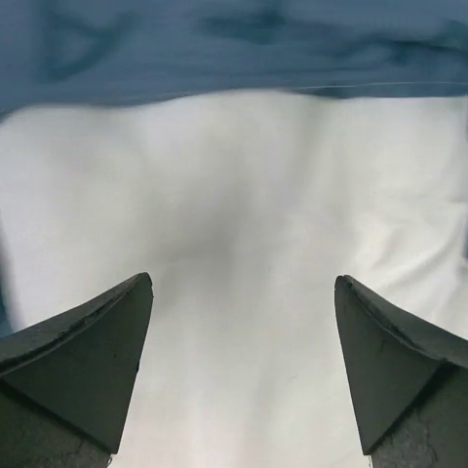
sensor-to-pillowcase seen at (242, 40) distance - 21.9 cm
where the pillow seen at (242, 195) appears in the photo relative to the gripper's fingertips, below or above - Above
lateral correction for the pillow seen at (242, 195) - Left 0.8 cm
